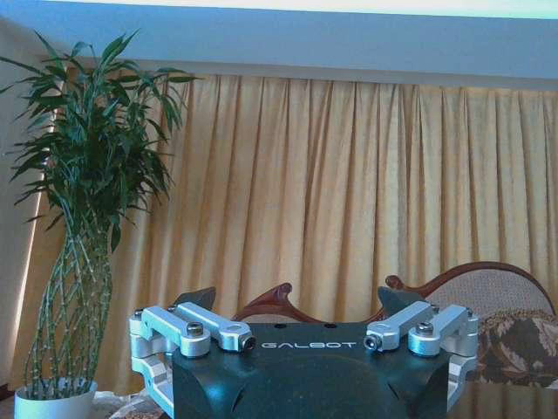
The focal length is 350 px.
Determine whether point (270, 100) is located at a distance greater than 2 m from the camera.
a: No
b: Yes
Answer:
b
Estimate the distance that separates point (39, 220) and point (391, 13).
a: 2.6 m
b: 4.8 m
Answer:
a
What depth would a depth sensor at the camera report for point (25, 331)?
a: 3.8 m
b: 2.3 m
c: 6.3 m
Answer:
b
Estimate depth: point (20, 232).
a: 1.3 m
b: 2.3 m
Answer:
b
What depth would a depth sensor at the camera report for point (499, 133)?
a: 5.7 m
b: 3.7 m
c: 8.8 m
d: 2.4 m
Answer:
d
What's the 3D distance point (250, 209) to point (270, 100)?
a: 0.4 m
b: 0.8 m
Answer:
b
